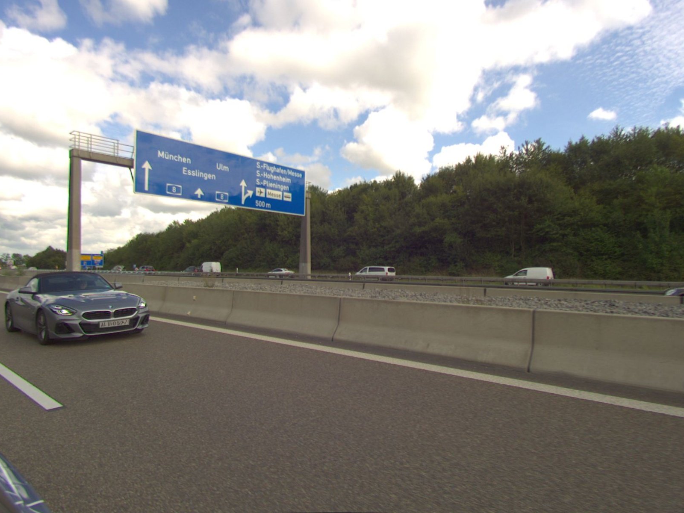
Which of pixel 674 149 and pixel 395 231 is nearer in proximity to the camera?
pixel 674 149

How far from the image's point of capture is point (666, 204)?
135 ft

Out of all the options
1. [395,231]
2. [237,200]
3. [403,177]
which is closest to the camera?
[237,200]

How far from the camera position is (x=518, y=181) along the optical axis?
51417 millimetres

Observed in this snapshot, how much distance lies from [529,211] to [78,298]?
46.1 metres

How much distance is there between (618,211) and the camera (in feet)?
145

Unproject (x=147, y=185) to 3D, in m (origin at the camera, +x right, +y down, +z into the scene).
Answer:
(-12.61, -4.49, 27.56)

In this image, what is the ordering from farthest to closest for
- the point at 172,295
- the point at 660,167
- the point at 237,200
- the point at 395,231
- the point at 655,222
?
the point at 395,231 > the point at 660,167 > the point at 655,222 > the point at 237,200 > the point at 172,295

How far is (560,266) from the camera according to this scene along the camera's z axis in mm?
44553

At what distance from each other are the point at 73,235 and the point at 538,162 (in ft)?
185

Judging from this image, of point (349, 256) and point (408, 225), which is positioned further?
point (349, 256)

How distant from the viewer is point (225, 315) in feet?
33.7

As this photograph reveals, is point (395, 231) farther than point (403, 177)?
No

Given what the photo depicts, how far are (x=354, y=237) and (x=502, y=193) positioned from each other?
892 inches

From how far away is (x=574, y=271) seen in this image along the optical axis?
143 feet

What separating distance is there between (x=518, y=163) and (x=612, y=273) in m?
23.2

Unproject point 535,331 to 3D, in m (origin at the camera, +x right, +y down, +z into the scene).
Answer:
(2.60, 0.98, 5.78)

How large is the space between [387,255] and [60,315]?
51581mm

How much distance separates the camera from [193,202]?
98.5 ft

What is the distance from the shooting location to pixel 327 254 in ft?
225

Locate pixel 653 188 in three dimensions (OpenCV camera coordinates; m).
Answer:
(30.03, -6.41, 41.46)

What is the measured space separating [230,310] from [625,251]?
43.8 metres

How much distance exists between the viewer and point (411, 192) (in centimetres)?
7275
